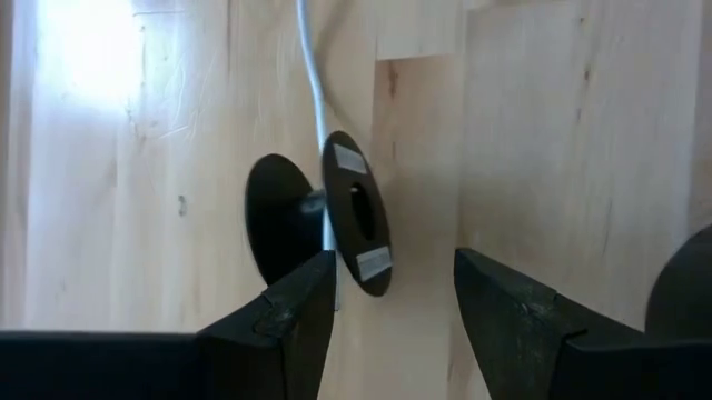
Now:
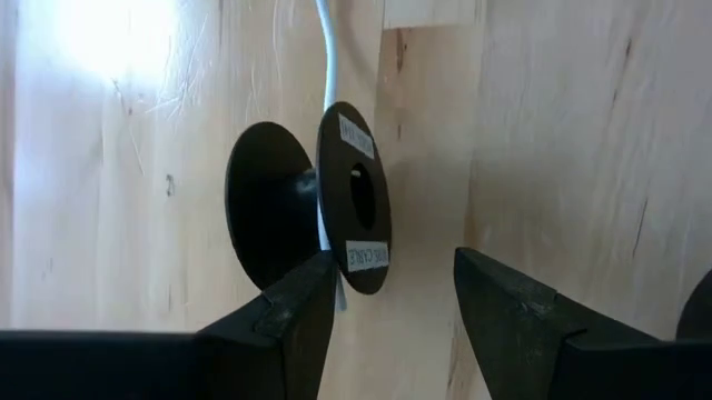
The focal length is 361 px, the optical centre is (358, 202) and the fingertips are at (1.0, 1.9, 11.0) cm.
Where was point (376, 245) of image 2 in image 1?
[379, 252]
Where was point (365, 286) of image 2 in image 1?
[373, 288]
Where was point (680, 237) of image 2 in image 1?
[641, 232]
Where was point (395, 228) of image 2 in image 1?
[393, 237]
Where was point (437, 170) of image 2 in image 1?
[429, 183]
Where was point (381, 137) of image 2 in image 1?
[376, 156]
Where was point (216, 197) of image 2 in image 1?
[226, 214]
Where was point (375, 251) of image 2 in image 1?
[380, 257]
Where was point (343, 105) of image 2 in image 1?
[338, 134]
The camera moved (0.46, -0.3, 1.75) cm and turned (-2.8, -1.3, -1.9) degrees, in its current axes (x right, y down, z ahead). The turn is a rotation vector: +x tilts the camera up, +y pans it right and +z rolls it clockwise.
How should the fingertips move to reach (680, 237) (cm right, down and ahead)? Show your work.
Same point in image 1: (641, 232)
Lens distortion: small
Corrected for the turn = (641, 232) rotated by (2.8, 1.3, 1.9) degrees = (653, 224)
Parallax in x = 653 − 680 = -27 px
Pixels from centre = 653 − 358 = 295 px
Depth = (focal length × move right − pixels from centre × move ahead) ÷ parallax = (361 × 0.46 − 295 × 1.75) ÷ (-27) = (166.06 − 516.25) ÷ (-27) = -350.19 ÷ (-27) = 13.0 cm
Right of the camera ≈ 11.8 cm
Down from the camera ≈ 1.3 cm
Offset = (right, down, depth) − fingertips = (11.8, 1.3, 13.0) − (1.0, 1.9, 11.0) = (10.8, -0.6, 2.0) cm
Would closing now pinch that exact spot? no
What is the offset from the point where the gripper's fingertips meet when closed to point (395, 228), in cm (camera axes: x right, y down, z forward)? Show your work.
Same point in image 1: (393, 237)
Lens distortion: small
Corrected for the turn = (393, 237) rotated by (2.8, 1.3, 1.9) degrees = (400, 221)
Parallax in y = 221 − 228 = -7 px, too small to triangulate
Estimated depth ≈ 16.0 cm
Right of the camera = (x − centre x) × depth ÷ focal length = (395 − 358) × 16.0 ÷ 361 = 1.6 cm
Down from the camera = (y − centre y) × depth ÷ focal length = (228 − 202) × 16.0 ÷ 361 = 1.2 cm
Offset = (right, down, depth) − fingertips = (1.6, 1.2, 16.0) − (1.0, 1.9, 11.0) = (0.6, -0.7, 5.0) cm
Would closing now pinch that exact spot? no
